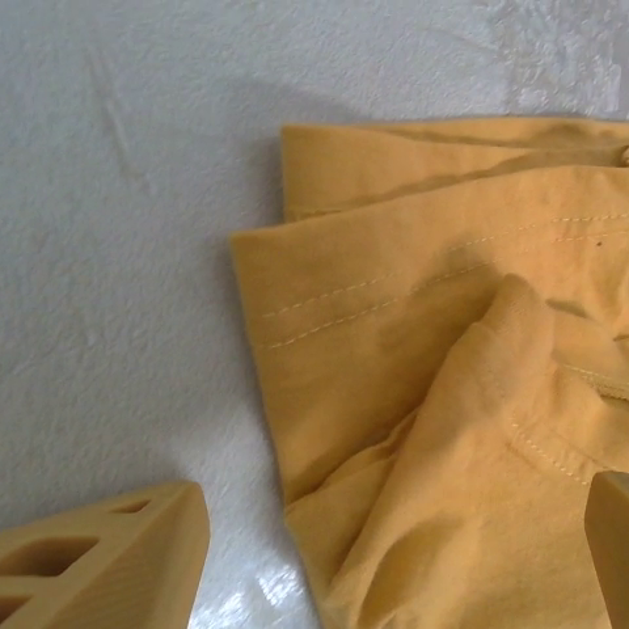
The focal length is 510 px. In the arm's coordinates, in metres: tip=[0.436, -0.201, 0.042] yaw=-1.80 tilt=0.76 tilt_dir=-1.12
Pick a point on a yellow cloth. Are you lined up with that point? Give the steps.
Yellow cloth: pixel (488, 302)
Where the gripper would land if lowered vertically: (355, 478)
Offset right in the image ≈ 0.039 m
Offset up in the image ≈ 0.037 m
Image right, in the arm's axes = (cos(yaw), sin(yaw)) = (cos(-1.80), sin(-1.80)) = (-0.227, -0.974)
Image up, in the arm's axes = (-sin(yaw), cos(yaw)) = (0.974, -0.227)
Move = offset right × image right + offset up × image up = 0.039 × (-0.227, -0.974) + 0.037 × (0.974, -0.227) = (0.027, -0.046) m
Goal = tip + move = (0.436, -0.201) + (0.027, -0.046) = (0.463, -0.247) m
Distance to move = √(0.027² + (-0.046)²) = 0.053 m
Lined up (within 0.02 m)? 0.053 ≥ 0.02, so no
